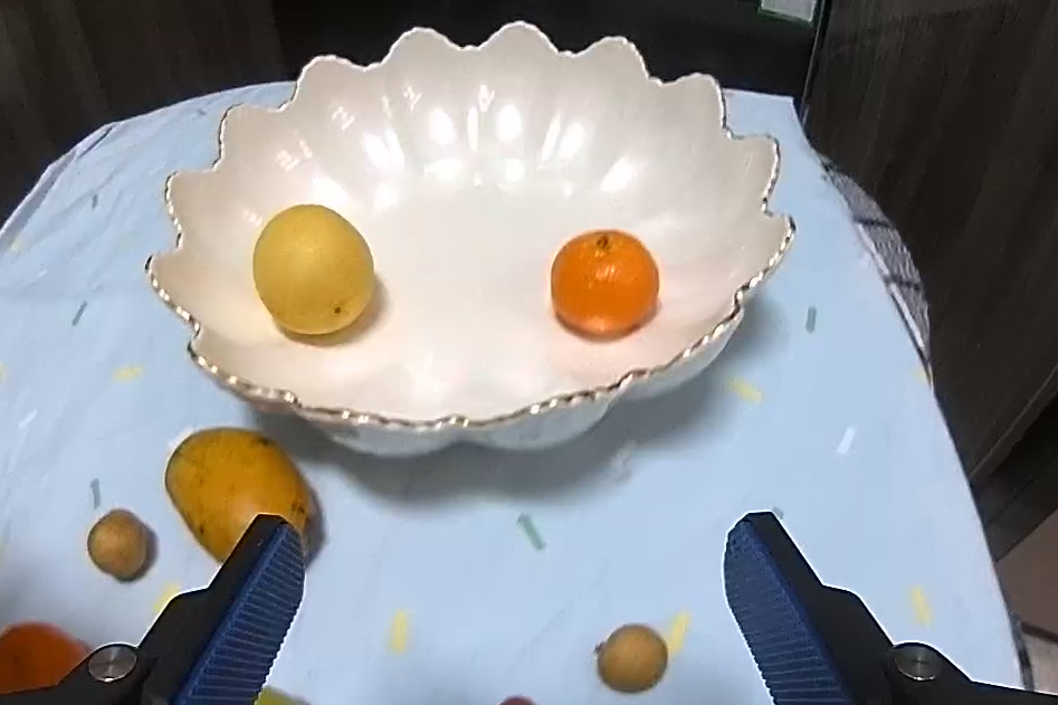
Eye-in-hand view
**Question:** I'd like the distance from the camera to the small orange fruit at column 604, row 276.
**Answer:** ~286 millimetres.

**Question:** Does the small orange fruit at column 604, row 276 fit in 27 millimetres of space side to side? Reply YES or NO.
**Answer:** NO.

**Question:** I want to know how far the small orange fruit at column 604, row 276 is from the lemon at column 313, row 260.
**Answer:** ~123 millimetres.

